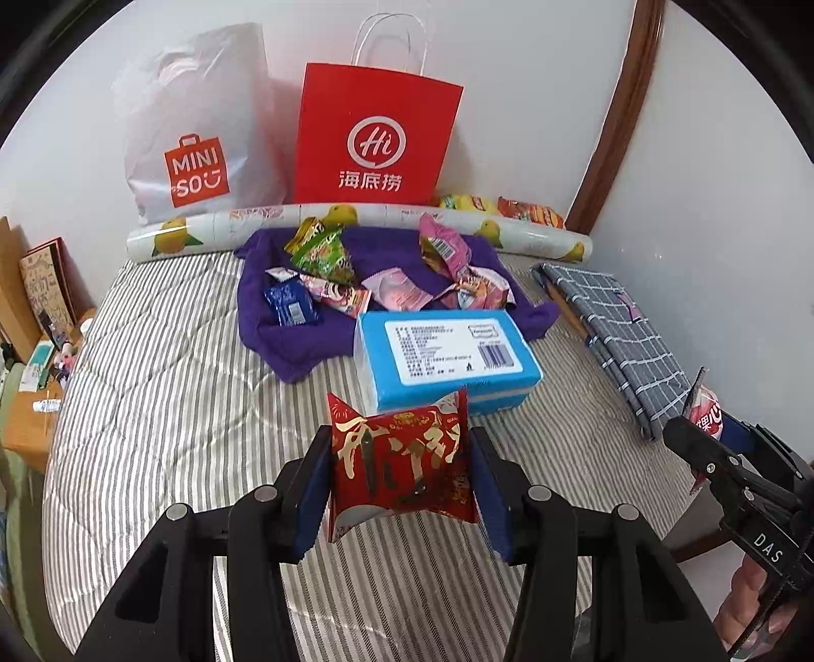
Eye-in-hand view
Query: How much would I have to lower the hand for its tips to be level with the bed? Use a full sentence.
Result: To bring its tips level with the bed, the hand must descend 12.0 centimeters.
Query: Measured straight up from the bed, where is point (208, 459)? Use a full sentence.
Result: Point (208, 459) is 0.0 centimeters above the bed.
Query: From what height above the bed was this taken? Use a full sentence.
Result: The lens's height over the bed is 23.8 centimeters.
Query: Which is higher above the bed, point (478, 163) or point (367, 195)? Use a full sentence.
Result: Of point (478, 163) and point (367, 195), point (478, 163) is higher.
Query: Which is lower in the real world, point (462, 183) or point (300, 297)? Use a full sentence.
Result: Of point (462, 183) and point (300, 297), point (300, 297) is lower.
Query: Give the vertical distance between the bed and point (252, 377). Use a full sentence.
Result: Point (252, 377) is 0.0 centimeters above the bed.
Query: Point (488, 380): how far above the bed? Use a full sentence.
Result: Measured up from the bed, point (488, 380) is at 5.7 centimeters.
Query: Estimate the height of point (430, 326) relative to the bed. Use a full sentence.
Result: Relative to the bed, the height of point (430, 326) is 6.1 centimeters.
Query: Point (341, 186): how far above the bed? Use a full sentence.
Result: Measured up from the bed, point (341, 186) is at 8.0 centimeters.
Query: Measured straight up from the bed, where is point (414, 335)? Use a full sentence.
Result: Point (414, 335) is 6.0 centimeters above the bed.
